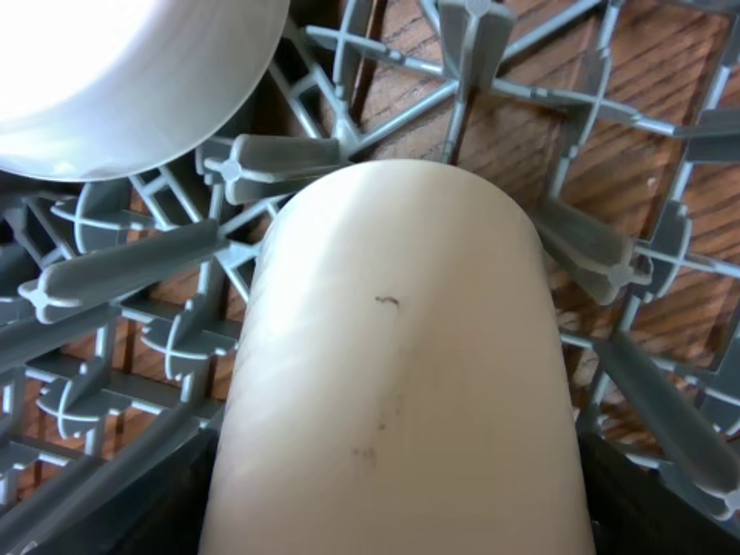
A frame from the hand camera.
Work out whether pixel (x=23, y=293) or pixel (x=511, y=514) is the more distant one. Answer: Pixel (x=23, y=293)
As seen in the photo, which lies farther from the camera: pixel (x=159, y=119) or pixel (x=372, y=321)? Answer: Pixel (x=159, y=119)
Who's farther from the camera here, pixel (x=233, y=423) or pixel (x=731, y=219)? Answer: Pixel (x=731, y=219)
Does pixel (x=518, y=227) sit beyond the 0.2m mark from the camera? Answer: No
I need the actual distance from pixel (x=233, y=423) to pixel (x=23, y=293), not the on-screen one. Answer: 0.061m
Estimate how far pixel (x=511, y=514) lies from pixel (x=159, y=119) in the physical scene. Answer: 0.110m
